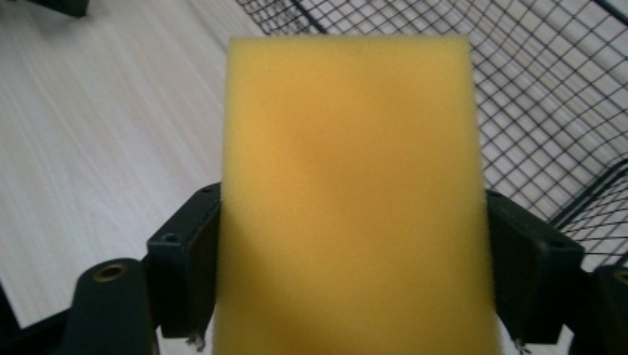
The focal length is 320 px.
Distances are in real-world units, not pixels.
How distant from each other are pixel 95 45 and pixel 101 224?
0.155m

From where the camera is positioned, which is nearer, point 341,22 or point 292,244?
point 292,244

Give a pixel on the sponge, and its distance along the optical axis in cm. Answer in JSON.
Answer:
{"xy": [348, 200], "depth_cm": 8.2}

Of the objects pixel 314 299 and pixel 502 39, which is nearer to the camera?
pixel 314 299

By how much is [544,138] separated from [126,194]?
0.312 meters

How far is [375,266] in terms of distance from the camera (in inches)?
3.09

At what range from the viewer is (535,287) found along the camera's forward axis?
0.066 metres

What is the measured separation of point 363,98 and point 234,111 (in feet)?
0.115

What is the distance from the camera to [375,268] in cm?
7.9

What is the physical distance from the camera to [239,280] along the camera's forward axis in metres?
0.079

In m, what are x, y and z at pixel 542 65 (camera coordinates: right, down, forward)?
(0.184, -0.090, 0.255)

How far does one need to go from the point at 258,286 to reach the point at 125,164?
0.675 feet

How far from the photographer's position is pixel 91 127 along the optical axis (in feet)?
0.809

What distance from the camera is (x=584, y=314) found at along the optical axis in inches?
2.46

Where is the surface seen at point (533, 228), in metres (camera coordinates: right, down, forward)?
(0.048, 0.011, 0.070)

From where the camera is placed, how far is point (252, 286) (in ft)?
0.258

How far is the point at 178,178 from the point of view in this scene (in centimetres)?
23.4

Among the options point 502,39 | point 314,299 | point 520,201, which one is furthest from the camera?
point 502,39
